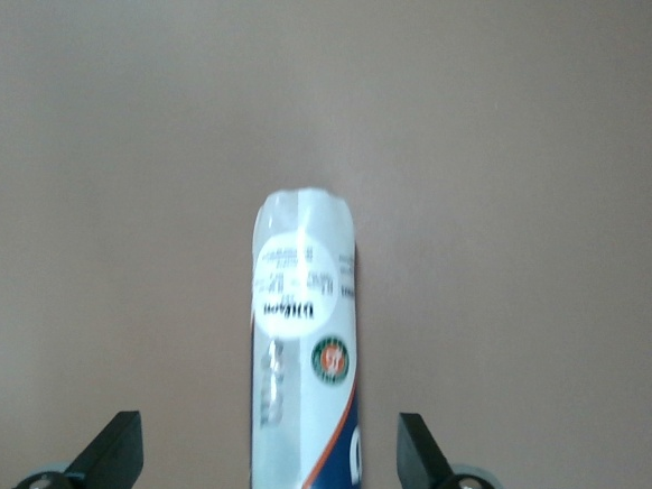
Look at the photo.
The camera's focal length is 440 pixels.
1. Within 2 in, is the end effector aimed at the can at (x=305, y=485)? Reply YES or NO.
NO
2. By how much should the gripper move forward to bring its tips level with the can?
3.6 in
